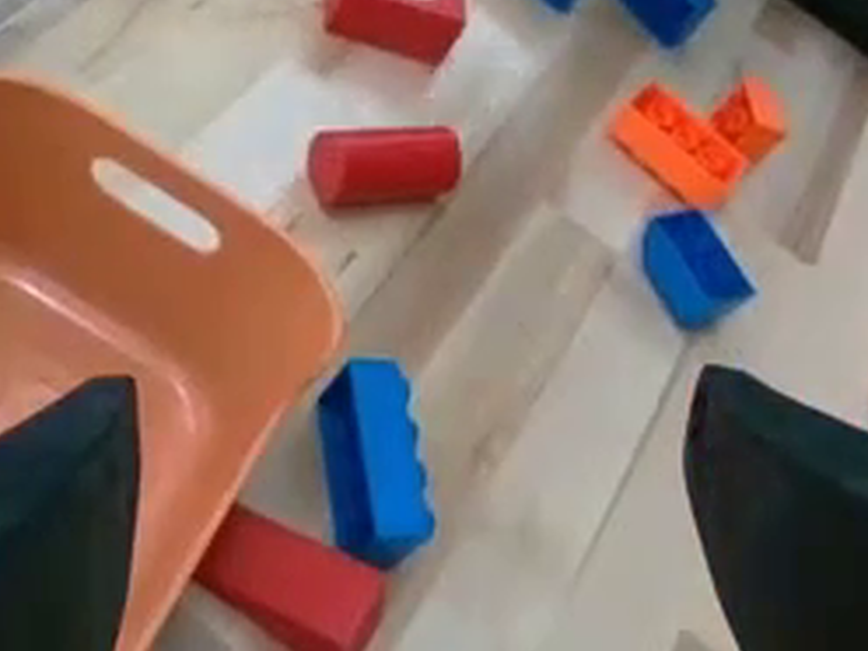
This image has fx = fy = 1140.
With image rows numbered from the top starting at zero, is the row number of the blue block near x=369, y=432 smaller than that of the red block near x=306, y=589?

yes

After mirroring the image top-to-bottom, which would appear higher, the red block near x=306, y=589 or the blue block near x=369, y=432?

the red block

